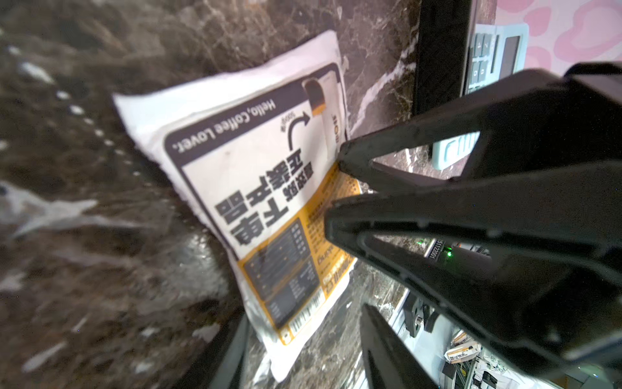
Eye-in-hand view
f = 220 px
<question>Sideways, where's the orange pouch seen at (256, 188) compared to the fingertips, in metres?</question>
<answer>0.018 m left</answer>
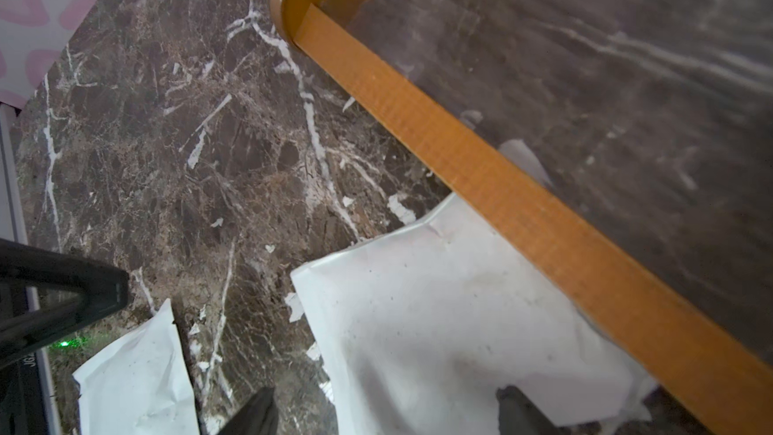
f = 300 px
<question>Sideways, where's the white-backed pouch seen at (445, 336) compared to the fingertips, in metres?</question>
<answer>0.023 m right</answer>
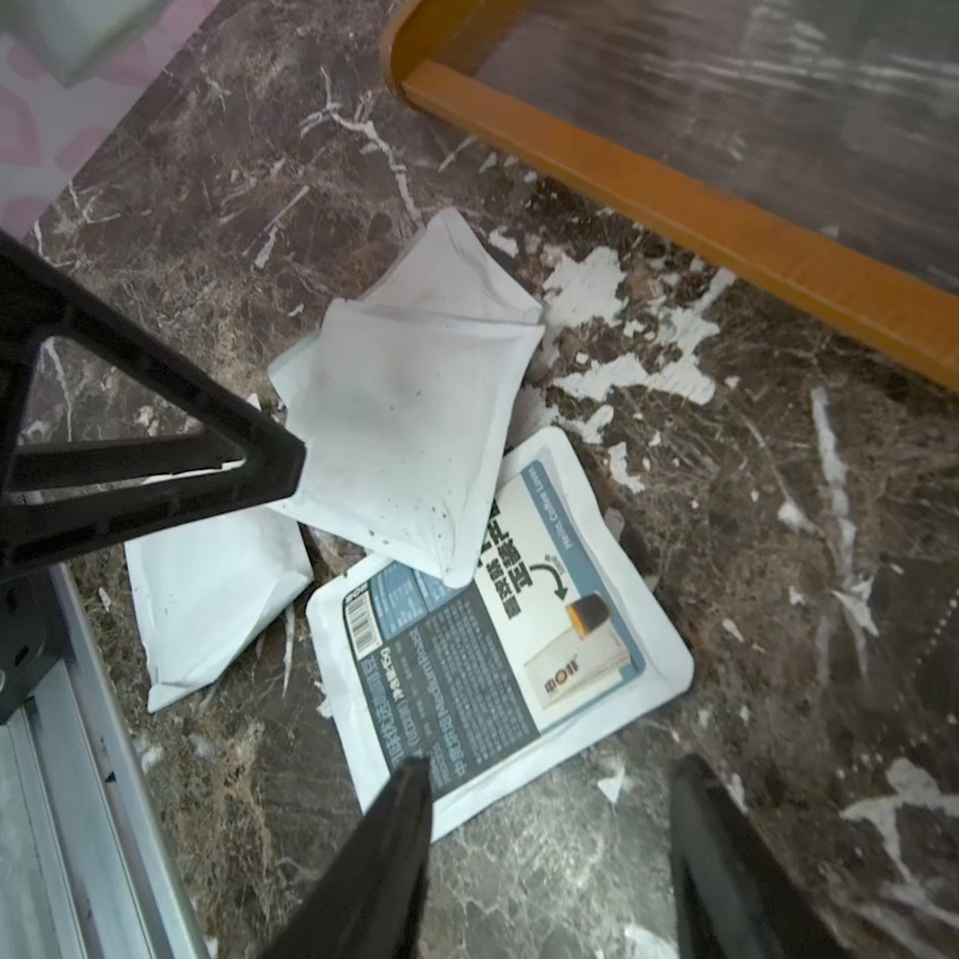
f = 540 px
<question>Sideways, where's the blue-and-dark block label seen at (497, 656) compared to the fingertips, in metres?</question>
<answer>0.018 m left</answer>
